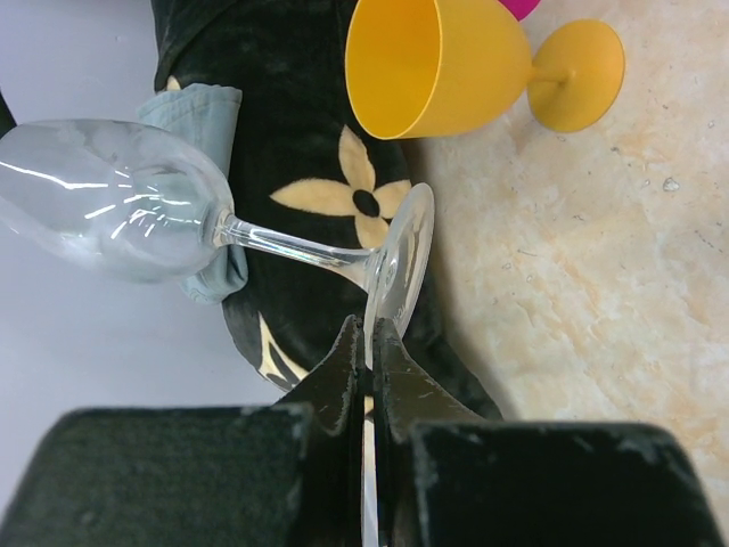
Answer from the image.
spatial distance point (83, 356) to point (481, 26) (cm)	60.2
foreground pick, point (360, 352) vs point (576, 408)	point (360, 352)
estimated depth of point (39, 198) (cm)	16.1
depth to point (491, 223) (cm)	40.5
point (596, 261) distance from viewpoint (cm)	32.8
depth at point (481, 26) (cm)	21.3
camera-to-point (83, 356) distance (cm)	57.3
